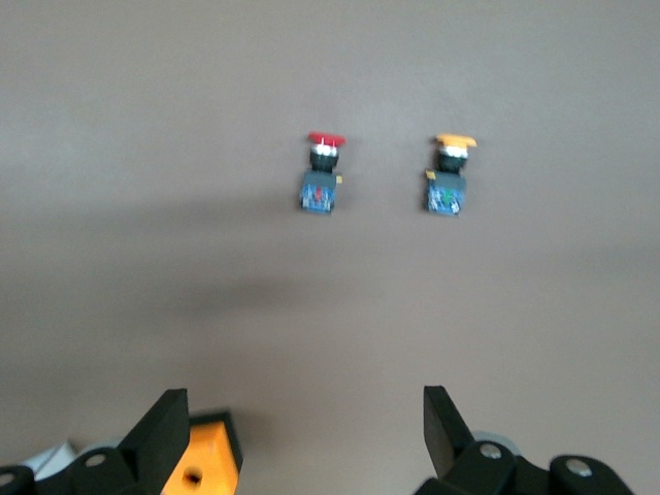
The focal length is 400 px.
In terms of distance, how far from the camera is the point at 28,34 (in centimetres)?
39.3

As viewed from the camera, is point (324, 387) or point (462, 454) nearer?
point (462, 454)

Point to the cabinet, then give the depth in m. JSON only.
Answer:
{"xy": [201, 465], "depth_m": 0.428}

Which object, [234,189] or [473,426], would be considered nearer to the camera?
[234,189]

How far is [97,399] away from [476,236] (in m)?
0.49

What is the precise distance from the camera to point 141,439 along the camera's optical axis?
0.376 feet

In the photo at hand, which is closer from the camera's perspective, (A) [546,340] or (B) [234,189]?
(B) [234,189]

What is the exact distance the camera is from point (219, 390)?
478mm

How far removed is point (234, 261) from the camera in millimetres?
443

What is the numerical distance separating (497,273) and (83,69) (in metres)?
0.49

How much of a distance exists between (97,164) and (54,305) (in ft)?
0.57

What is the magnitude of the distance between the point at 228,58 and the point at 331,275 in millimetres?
249

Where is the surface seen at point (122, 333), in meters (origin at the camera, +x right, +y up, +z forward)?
(-0.245, -0.099, 0.463)

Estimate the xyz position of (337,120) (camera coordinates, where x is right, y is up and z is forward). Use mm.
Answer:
(5, 133, 410)

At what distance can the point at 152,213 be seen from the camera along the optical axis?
0.43 metres

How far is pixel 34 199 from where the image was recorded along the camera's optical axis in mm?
429

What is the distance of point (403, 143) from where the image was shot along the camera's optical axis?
1.360 feet

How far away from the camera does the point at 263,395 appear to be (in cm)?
47.9
